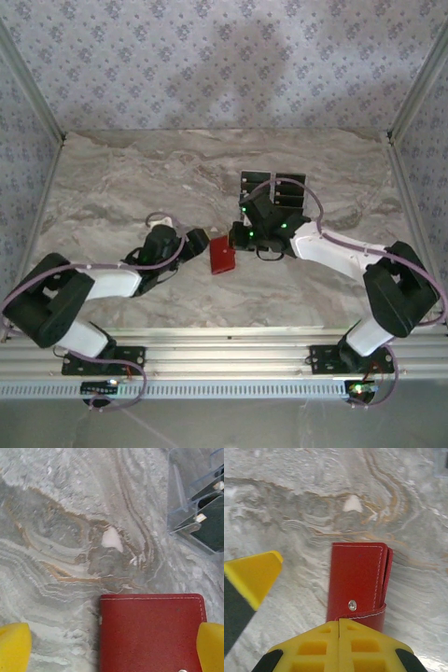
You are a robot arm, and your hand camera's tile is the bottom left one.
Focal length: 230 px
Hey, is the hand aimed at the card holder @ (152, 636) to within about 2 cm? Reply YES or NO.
NO
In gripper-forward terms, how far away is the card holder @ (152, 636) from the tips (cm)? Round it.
about 4 cm
